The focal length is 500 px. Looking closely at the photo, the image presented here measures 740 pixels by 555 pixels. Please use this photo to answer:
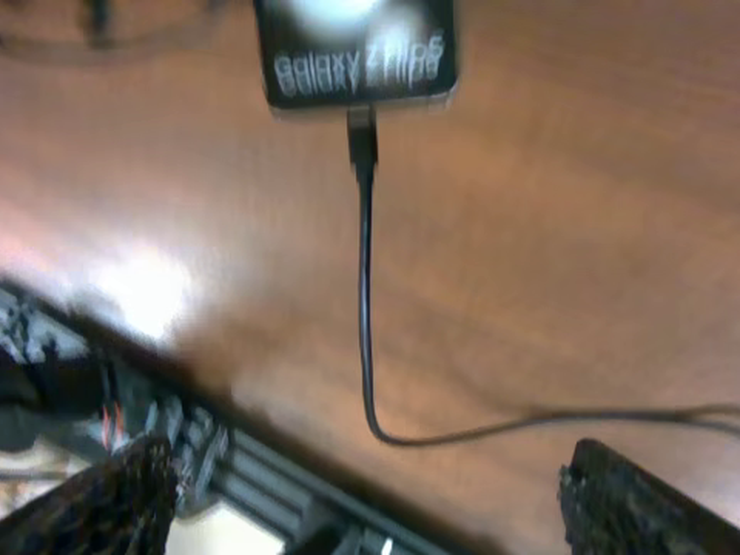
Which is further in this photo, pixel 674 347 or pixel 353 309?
pixel 353 309

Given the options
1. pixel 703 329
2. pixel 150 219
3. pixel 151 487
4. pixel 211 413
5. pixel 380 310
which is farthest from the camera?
pixel 150 219

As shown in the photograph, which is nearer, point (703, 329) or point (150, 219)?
point (703, 329)

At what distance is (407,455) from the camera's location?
357 mm

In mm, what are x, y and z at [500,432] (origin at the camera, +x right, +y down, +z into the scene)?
(87, 104, 334)

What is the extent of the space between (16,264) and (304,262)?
33.4cm

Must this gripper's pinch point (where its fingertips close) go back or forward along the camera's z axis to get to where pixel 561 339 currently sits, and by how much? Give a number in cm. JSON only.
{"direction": "forward", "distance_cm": 22.8}

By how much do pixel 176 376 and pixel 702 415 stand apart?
39.1 cm

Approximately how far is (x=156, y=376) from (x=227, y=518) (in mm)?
133

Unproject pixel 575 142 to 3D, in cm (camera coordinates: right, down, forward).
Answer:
(13.4, -8.8, 32.4)

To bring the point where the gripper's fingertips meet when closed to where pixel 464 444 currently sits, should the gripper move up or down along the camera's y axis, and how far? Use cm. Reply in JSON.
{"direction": "down", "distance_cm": 8.0}

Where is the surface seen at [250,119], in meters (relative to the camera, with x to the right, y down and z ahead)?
(-0.099, -0.131, 0.415)

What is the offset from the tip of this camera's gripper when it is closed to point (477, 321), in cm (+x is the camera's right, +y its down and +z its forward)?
(7.3, -0.4, 24.8)

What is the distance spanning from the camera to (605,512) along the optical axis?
79 mm

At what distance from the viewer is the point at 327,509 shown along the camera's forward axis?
1.159ft

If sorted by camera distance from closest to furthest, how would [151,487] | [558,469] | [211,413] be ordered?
1. [151,487]
2. [558,469]
3. [211,413]

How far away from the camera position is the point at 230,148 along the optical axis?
42.1 cm

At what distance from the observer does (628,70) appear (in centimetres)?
31.4

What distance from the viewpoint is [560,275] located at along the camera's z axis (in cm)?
32.4

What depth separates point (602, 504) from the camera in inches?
3.17

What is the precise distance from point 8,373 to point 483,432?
32.2 centimetres

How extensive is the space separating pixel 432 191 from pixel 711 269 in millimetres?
180

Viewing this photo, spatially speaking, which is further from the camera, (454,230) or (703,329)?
(454,230)

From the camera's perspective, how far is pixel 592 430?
0.314 metres

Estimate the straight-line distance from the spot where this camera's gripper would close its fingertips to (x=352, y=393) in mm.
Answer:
284

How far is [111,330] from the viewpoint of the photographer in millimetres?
462

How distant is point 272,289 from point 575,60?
0.895 ft
